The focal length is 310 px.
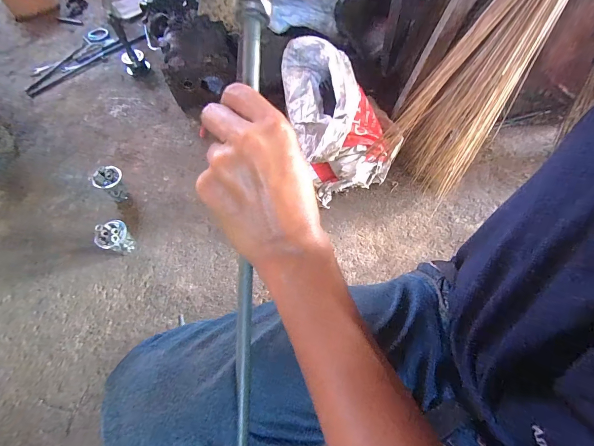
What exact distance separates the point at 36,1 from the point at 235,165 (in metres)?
1.919

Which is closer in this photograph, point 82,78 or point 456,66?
point 456,66

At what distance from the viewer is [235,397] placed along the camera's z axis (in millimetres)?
247

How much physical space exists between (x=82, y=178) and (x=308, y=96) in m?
0.729

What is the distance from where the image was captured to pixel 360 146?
770 mm

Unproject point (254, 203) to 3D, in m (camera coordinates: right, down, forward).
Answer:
(-0.027, -0.012, 0.197)

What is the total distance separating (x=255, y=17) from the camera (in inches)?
8.43

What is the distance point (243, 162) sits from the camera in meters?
0.185

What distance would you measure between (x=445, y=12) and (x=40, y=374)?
1263 millimetres

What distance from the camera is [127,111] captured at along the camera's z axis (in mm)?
1080

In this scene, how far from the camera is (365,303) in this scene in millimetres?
347

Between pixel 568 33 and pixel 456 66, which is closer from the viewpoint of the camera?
pixel 456 66

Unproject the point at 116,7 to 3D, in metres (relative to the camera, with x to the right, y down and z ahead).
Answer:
(-0.818, -0.977, 1.410)

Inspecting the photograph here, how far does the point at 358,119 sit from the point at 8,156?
3.621 ft

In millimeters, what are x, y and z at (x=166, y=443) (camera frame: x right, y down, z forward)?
(-95, 160, 226)

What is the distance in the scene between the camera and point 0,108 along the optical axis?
1104 mm

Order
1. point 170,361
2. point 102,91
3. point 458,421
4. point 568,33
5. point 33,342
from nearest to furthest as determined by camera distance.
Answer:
1. point 170,361
2. point 458,421
3. point 33,342
4. point 568,33
5. point 102,91

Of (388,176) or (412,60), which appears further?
(412,60)

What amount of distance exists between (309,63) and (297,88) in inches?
3.06

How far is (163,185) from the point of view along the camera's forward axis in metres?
0.928

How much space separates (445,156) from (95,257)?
0.990m

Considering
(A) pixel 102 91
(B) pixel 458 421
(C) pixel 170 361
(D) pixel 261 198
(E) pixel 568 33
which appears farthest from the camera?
(A) pixel 102 91

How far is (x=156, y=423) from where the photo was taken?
0.229 metres
